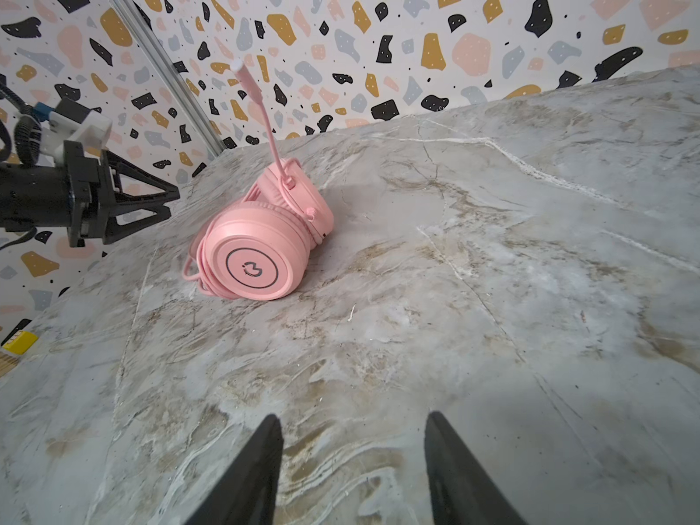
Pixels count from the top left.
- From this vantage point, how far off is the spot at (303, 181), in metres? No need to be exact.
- The camera is separated from the spot at (303, 181) by 0.31 m.
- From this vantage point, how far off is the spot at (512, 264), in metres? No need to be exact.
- The camera is separated from the spot at (512, 264) by 0.25 m.
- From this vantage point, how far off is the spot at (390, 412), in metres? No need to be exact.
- The camera is separated from the spot at (390, 412) by 0.21 m.
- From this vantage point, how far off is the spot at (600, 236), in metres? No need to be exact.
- The camera is separated from the spot at (600, 236) by 0.24 m.
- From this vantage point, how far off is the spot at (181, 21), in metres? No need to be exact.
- The camera is separated from the spot at (181, 21) by 0.64 m.
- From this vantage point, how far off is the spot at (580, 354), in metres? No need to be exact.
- The camera is separated from the spot at (580, 354) by 0.19 m.
